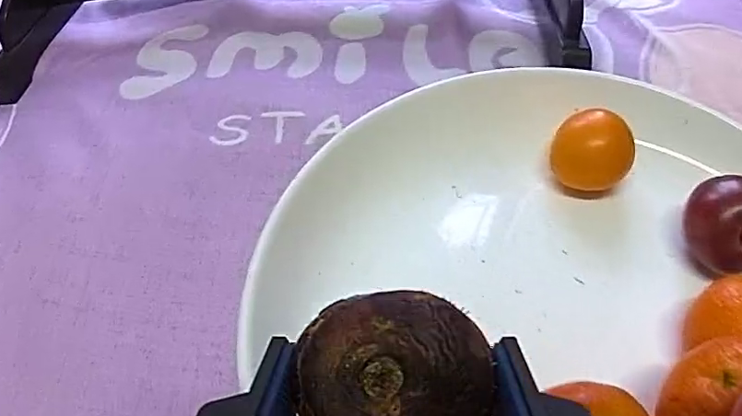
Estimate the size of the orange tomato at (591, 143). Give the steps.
True size ≈ 3.8 cm
Edges: (591, 108), (591, 198)
Size in the image = 198 − 108 = 90 px
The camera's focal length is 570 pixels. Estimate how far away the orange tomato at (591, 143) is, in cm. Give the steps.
Distance = focal length × true size ÷ size in the image = 570 × 3.8 ÷ 90 = 24.1 cm
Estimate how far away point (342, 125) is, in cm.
26.0
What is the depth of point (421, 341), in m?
0.107
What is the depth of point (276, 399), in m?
0.099
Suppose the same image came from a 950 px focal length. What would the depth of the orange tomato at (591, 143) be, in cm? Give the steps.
Distance = focal length × true size ÷ size in the image = 950 × 3.8 ÷ 90 = 40.1 cm
